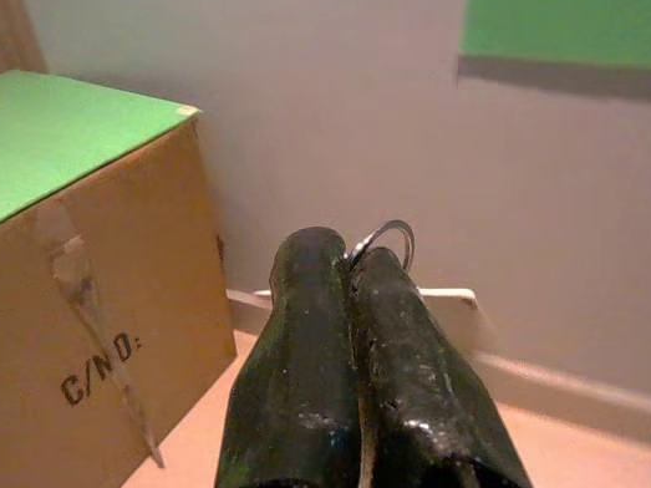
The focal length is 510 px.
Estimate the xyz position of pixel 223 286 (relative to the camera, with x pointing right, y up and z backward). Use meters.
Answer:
(-0.174, -0.073, -0.846)

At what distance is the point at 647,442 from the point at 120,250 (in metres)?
0.84

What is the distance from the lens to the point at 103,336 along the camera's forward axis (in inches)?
24.12

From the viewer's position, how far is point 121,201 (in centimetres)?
57.9

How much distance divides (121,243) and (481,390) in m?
0.59

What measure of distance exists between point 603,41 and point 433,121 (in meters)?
0.20

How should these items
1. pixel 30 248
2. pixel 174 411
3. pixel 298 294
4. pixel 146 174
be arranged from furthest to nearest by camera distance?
pixel 174 411, pixel 146 174, pixel 30 248, pixel 298 294

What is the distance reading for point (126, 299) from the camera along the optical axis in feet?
2.06

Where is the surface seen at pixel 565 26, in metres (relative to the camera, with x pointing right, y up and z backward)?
(0.255, 0.231, -0.548)

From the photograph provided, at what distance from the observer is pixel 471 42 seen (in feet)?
1.93

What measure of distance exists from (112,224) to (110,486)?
0.41 m

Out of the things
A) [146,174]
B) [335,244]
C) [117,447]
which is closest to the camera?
[335,244]

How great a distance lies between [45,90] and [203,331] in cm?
46.4

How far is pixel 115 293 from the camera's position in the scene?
1.998 feet

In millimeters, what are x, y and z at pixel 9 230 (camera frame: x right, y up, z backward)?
(-307, 13, -472)

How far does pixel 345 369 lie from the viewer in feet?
0.20

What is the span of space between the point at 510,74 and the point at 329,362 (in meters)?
0.61

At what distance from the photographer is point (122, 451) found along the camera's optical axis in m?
0.72

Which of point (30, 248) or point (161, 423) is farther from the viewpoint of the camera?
point (161, 423)

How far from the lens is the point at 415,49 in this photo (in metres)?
0.61

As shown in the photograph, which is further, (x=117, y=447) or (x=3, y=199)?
(x=117, y=447)

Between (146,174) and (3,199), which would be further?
(146,174)

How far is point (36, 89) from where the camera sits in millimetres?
787
